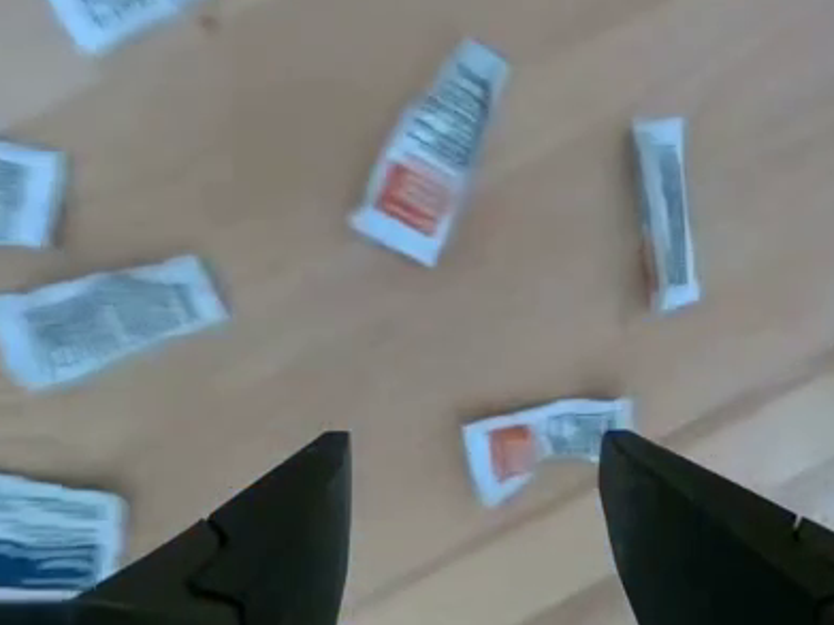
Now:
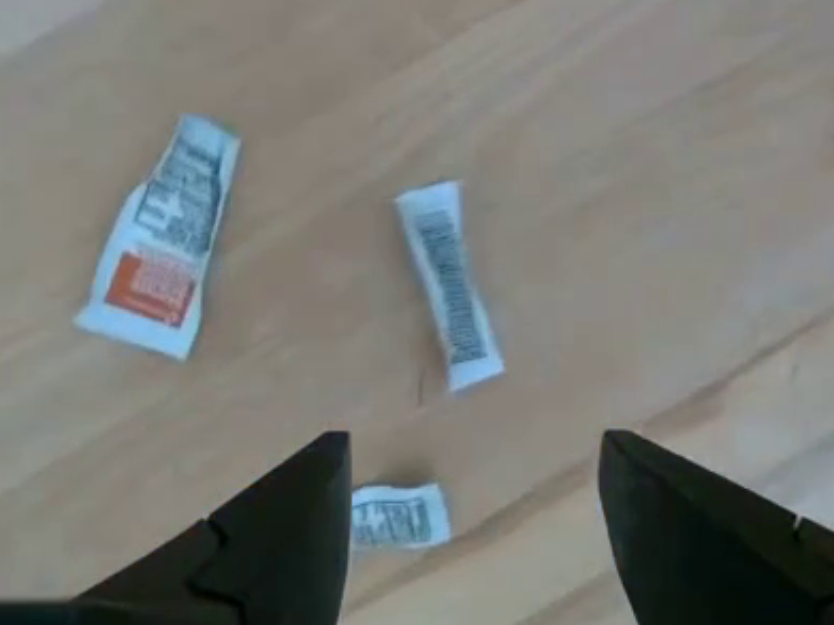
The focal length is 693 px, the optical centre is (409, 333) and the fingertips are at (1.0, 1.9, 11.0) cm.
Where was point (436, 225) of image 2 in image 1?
[667, 156]
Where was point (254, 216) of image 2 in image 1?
[511, 136]
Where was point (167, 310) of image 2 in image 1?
[423, 218]
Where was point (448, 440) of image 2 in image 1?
[643, 358]
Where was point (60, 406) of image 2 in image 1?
[319, 300]
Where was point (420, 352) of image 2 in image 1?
[630, 274]
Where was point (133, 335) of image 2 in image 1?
[391, 239]
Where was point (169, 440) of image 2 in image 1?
[406, 339]
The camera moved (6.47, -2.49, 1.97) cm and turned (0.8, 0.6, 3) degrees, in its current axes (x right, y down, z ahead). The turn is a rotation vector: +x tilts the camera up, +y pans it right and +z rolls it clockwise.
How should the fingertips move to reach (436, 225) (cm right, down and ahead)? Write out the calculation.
Match in image 1: (667, 156)
Lens distortion: small
Corrected for the turn = (667, 156) rotated by (-0.8, -0.6, -3) degrees = (649, 154)
Shift in x = 649 - 436 = 213 px
Pixels from centre = 649 - 409 = 240 px
Depth = (focal length * move right - pixels from centre * move ahead) / shift = (693 * 6.47 - 240 * 1.97) / 213 = (4483.71 - 472.8) / 213 = 4010.91 / 213 = 18.8 cm
Right of the camera = (x - centre x) * depth / focal length = (436 - 409) * 18.8 / 693 = 0.7 cm
Down from the camera = (y - centre y) * depth / focal length = (225 - 333) * 18.8 / 693 = -2.9 cm
From the fingertips = (right, down, depth) - fingertips = (0.7, -2.9, 18.8) - (1.0, 1.9, 11.0) = (-0.3, -4.8, 7.8) cm
Between the fingers? no
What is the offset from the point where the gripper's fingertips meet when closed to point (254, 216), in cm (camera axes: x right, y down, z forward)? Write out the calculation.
Match in image 1: (511, 136)
Lens distortion: small
Corrected for the turn = (511, 136) rotated by (-0.8, -0.6, -3) degrees = (493, 142)
Shift in x = 493 - 254 = 239 px
Pixels from centre = 493 - 409 = 84 px
Depth = (focal length * move right - pixels from centre * move ahead) / shift = (693 * 6.47 - 84 * 1.97) / 239 = (4483.71 - 165.48) / 239 = 4318.23 / 239 = 18.1 cm
Right of the camera = (x - centre x) * depth / focal length = (254 - 409) * 18.1 / 693 = -4.0 cm
Down from the camera = (y - centre y) * depth / focal length = (216 - 333) * 18.1 / 693 = -3.1 cm
From the fingertips = (right, down, depth) - fingertips = (-4.0, -3.1, 18.1) - (1.0, 1.9, 11.0) = (-5.0, -5.0, 7.1) cm
Between the fingers? no
